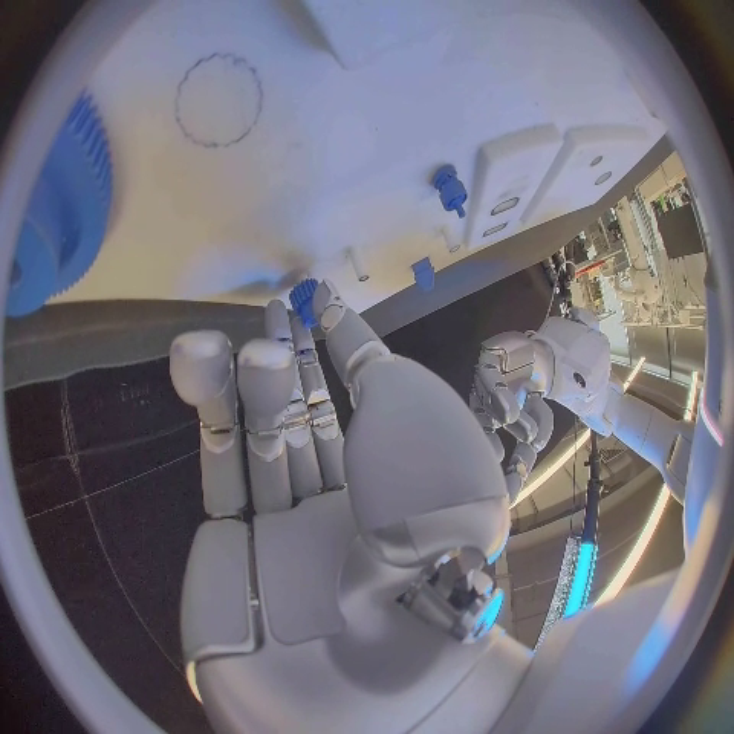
**Measured from the camera, is the spot at column 485, row 193 farther than the spot at column 361, row 158? Yes or no?**
Yes

**What depth would a depth sensor at the camera report for the spot at column 286, row 231, in meters? Tell me briefly.**
It's roughly 0.100 meters from the lens.

**Where along the depth axis is the spot at column 216, row 230, counting from the camera, in meters? Tell me briefly.**
It's about 0.074 meters away.

